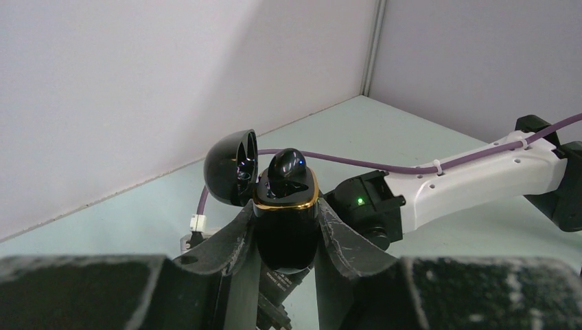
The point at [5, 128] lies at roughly 0.456 meters from the camera.
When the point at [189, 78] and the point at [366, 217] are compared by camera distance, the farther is the point at [189, 78].
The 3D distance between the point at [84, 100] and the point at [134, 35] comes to 0.144 meters.
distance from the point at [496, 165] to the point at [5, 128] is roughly 0.687 meters
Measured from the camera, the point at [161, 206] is 0.589 meters away.
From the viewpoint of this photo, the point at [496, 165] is 0.321 meters away.
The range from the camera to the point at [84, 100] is 0.512 meters.
